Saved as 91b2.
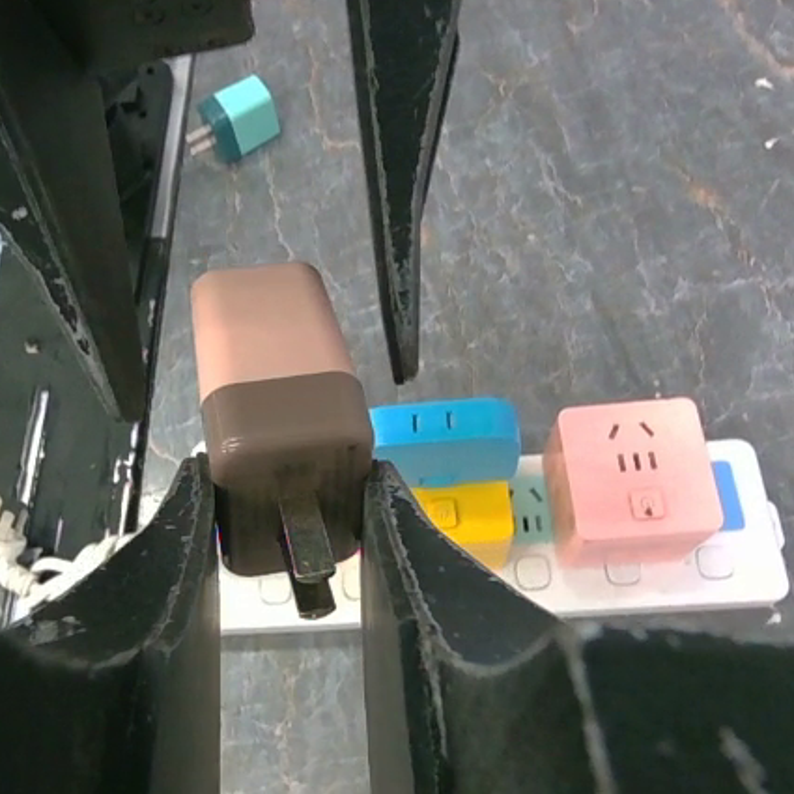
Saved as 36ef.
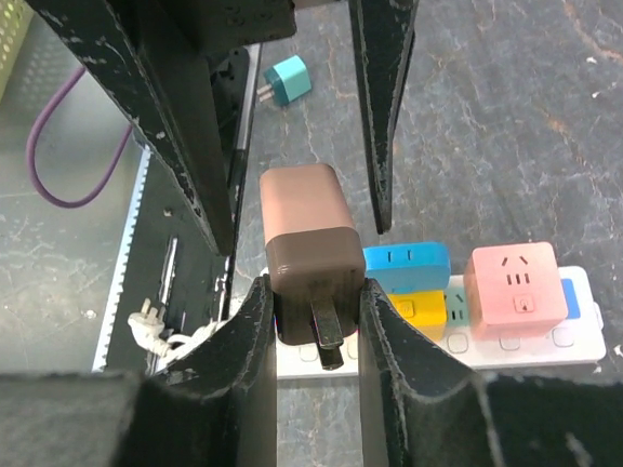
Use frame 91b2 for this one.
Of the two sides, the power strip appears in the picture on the right.
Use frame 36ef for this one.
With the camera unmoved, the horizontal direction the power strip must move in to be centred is left.
